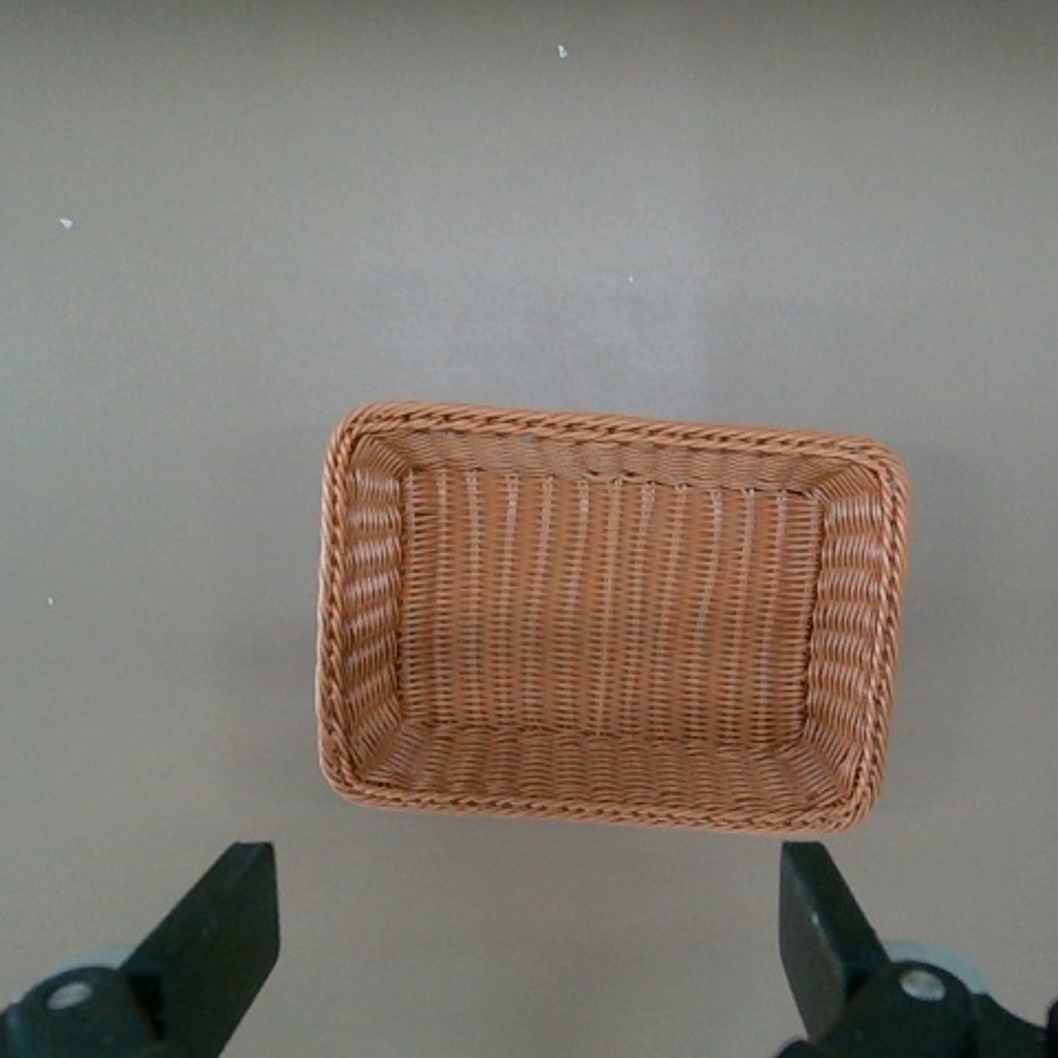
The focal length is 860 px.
Query: Width of the brown basket please. Report lengths in centimetres.
Result: 23.9 cm
